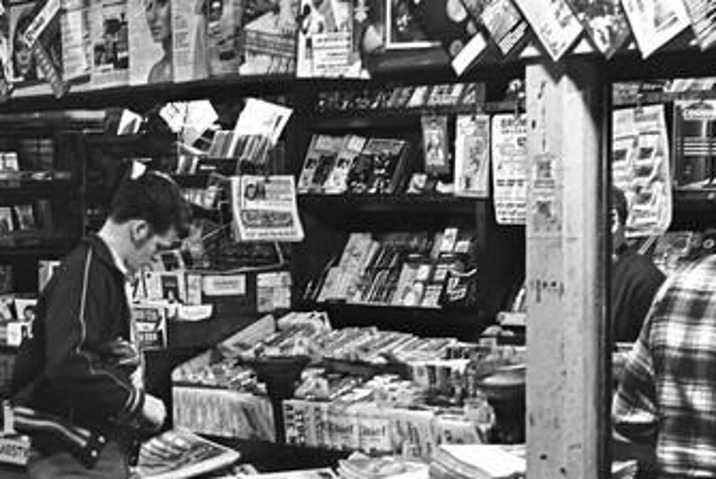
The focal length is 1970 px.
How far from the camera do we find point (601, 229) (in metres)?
4.83

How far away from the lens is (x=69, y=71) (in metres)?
6.17

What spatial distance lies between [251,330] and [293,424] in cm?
51

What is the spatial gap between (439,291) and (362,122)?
30.4 inches

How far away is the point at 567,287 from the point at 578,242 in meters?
0.11

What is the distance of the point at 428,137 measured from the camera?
7.08 m

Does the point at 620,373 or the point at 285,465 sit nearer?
the point at 620,373

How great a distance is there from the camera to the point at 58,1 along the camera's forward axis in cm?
620

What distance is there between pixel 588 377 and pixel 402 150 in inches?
97.7

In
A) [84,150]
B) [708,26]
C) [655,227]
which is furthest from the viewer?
[84,150]

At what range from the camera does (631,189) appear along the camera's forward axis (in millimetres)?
5397

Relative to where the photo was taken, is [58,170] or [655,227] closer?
[655,227]

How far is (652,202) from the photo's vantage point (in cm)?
534

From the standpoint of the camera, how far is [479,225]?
6.97 meters

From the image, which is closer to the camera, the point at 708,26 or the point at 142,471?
the point at 708,26

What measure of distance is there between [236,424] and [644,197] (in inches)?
64.8

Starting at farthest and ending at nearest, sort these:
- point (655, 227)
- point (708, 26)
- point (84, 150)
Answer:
point (84, 150)
point (655, 227)
point (708, 26)

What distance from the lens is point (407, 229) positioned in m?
7.44

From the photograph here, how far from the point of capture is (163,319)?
6.43m

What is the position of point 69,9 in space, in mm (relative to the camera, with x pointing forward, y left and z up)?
(6164, 901, 717)

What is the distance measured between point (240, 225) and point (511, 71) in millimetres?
1635

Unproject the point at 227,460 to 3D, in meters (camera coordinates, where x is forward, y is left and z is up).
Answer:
(6.03, 0.40, -0.68)

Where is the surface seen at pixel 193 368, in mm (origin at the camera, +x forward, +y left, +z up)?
(6408, 538, -422)
